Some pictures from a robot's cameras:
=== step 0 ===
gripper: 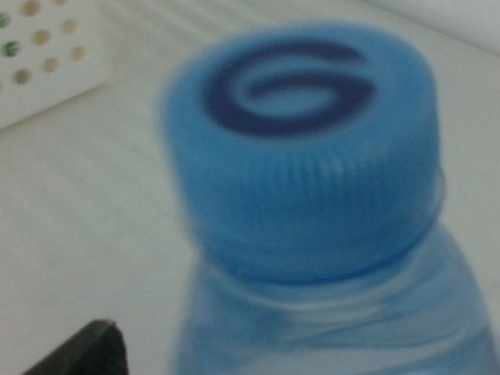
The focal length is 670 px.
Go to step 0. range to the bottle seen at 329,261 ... 28.5 centimetres
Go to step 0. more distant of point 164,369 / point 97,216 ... Point 97,216
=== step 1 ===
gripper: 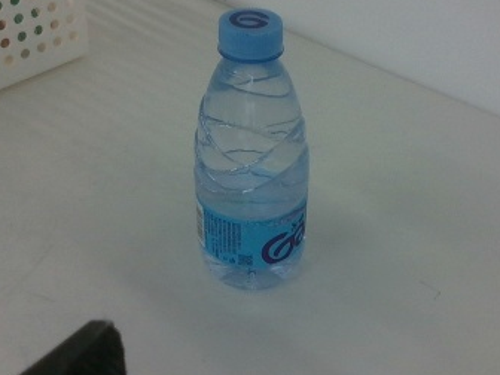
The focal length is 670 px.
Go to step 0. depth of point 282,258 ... 29.0 centimetres
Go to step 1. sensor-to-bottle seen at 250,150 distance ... 34.5 centimetres
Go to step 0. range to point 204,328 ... 26.5 centimetres
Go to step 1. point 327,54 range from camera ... 64.1 centimetres
